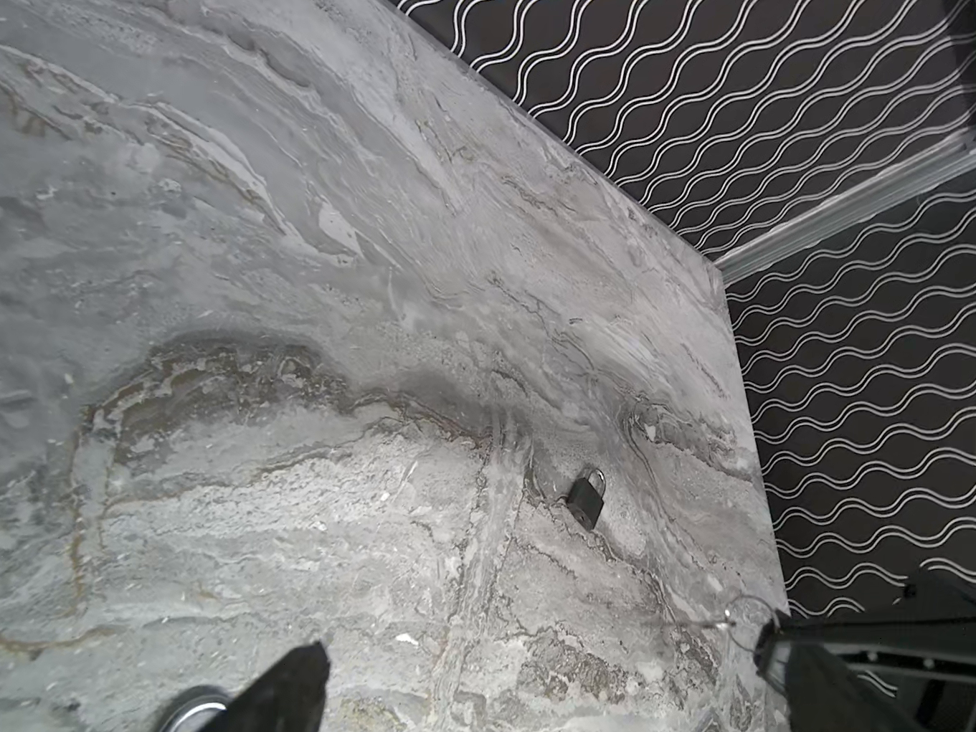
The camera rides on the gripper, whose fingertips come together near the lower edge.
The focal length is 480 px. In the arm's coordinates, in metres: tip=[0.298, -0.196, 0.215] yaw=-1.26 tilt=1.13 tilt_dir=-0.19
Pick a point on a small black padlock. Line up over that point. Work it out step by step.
Small black padlock: pixel (588, 490)
Spot straight below the gripper: (238, 659)
Offset right in the image ≈ 0.234 m
Offset up in the image ≈ 0.115 m
Image right, in the arm's axes = (cos(yaw), sin(yaw)) = (cos(-1.26), sin(-1.26)) = (0.306, -0.952)
Image up, in the arm's axes = (-sin(yaw), cos(yaw)) = (0.952, 0.306)
Move = offset right × image right + offset up × image up = 0.234 × (0.306, -0.952) + 0.115 × (0.952, 0.306) = (0.181, -0.188) m
Target = tip + move = (0.298, -0.196) + (0.181, -0.188) = (0.479, -0.384) m
Length of the move = √(0.181² + (-0.188)²) = 0.261 m
Already lined up (within 0.02 m)? 0.261 ≥ 0.02, so no
